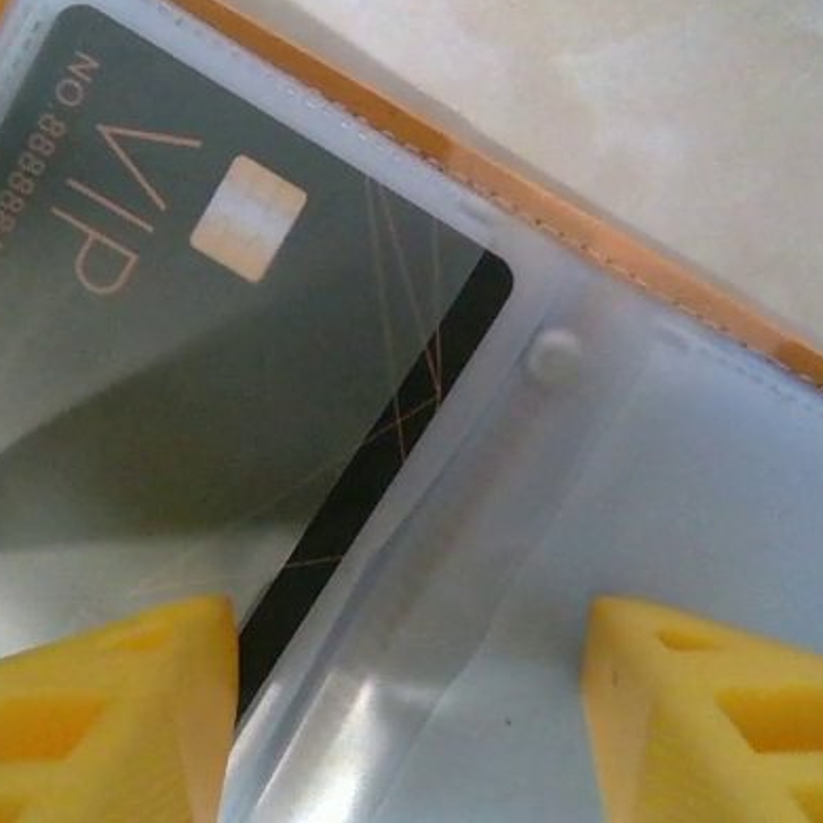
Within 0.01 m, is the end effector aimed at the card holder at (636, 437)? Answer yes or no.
No.

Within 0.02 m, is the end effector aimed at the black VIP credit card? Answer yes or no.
No.

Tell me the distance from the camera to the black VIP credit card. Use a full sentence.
The range from the camera to the black VIP credit card is 0.088 m.

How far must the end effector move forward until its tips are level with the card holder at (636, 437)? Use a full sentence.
Looking down the gripper's axis, the fingertips are behind the card holder at (636, 437) by 0.007 m.

